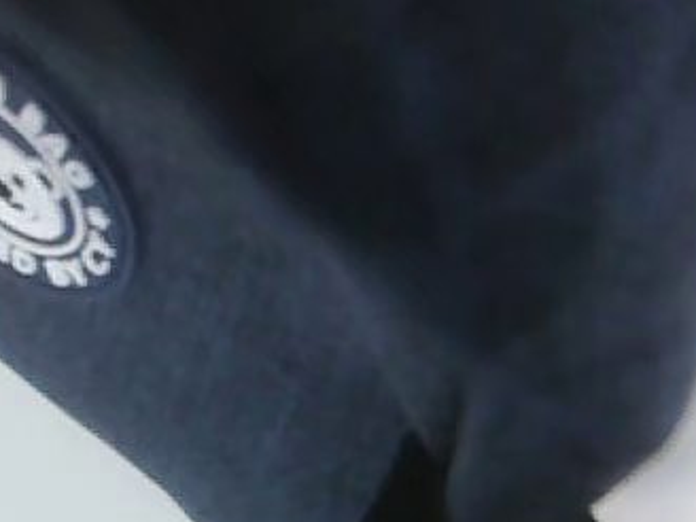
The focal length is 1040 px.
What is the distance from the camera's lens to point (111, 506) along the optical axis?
0.201 m

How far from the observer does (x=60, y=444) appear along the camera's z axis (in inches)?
8.04

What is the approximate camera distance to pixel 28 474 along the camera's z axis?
203 mm

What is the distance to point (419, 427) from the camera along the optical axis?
0.115 metres

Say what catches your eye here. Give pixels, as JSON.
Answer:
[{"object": "round white badge", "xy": [3, 162]}]
